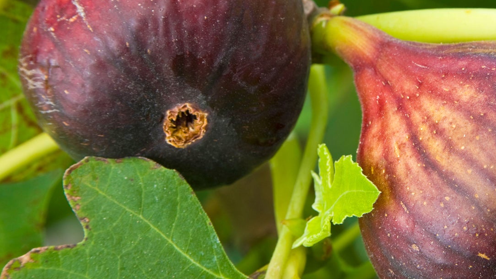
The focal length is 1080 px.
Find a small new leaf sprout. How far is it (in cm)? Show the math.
Pixel: (337, 196)
Endpoints: (312, 245), (354, 162)
Span in pixels = sqrt((354 - 312)^2 + (245 - 162)^2) = 93 px
Physical span: about 1.6 cm
Depth = focal length * physical span / span in pixels = 1080 * 1.6 / 93 = 18.6 cm
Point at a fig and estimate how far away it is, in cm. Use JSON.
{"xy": [485, 170], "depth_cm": 17.0}
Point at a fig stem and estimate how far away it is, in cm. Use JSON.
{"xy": [301, 176], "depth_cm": 20.8}
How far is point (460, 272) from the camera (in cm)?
17.4
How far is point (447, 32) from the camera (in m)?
0.197
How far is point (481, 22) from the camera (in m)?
0.195
